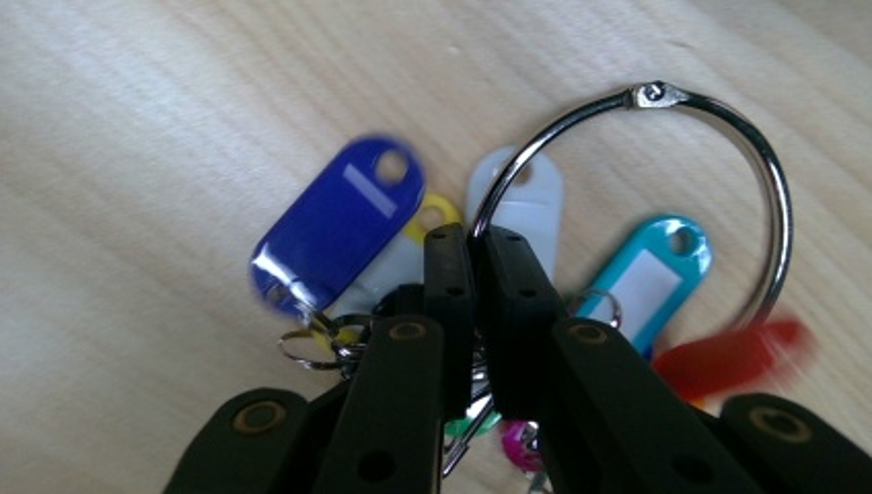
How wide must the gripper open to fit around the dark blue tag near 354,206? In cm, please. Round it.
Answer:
To fit around the dark blue tag near 354,206, the fingers should spread 2 cm.
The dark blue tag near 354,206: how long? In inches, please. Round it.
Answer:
The span of the dark blue tag near 354,206 along its longest direction is 2 in.
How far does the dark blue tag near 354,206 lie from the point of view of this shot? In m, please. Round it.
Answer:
The camera is separated from the dark blue tag near 354,206 by 0.10 m.
